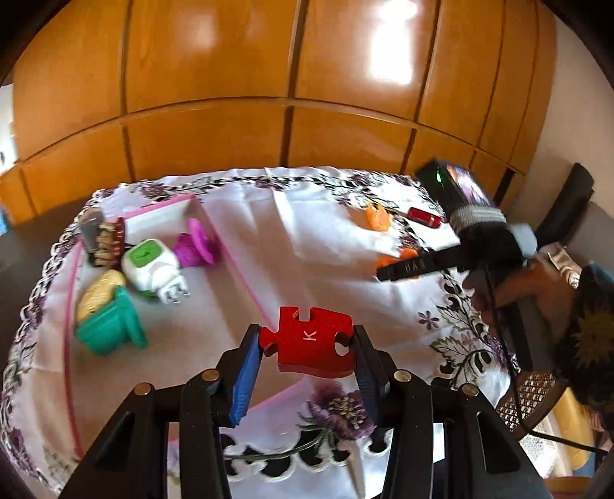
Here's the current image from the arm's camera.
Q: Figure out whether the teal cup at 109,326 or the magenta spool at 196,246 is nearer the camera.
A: The teal cup.
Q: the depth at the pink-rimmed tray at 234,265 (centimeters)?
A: 21.4 centimeters.
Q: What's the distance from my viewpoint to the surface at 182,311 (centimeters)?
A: 20.1 centimeters.
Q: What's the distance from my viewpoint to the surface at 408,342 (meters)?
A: 0.215 meters.
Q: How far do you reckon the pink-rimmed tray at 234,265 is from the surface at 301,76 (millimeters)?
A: 470 millimeters.
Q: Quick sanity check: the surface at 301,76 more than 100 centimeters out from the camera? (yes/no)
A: No.
